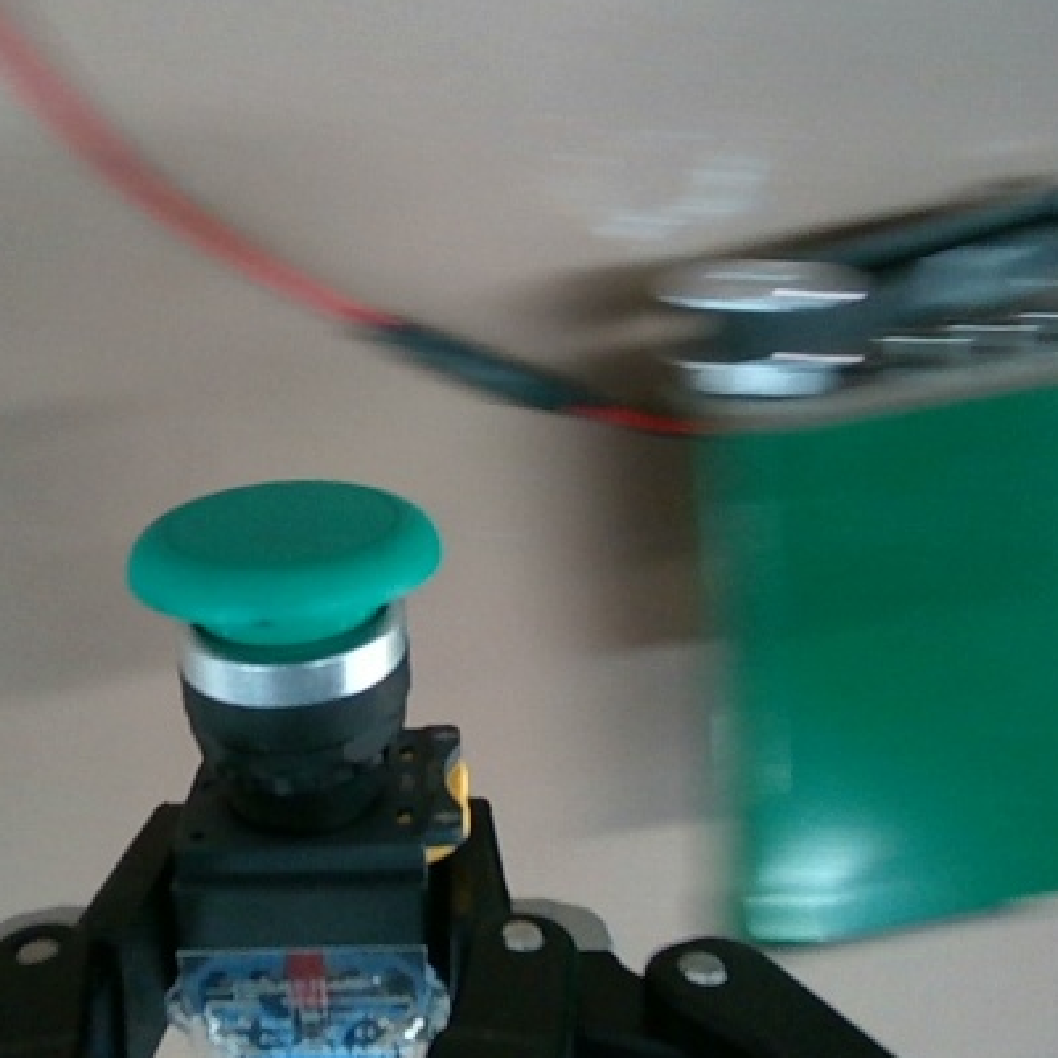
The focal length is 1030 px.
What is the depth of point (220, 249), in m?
0.25
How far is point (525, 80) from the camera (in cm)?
23.7
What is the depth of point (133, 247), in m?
0.24
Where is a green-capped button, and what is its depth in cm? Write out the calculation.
Location: (265, 564)
Edges: (130, 564), (437, 564)
Span in the image = 437 - 130 = 307 px
Physical span ~ 3.7 cm
Depth = focal length * physical span / span in the image = 1030 * 3.7 / 307 = 12.4 cm
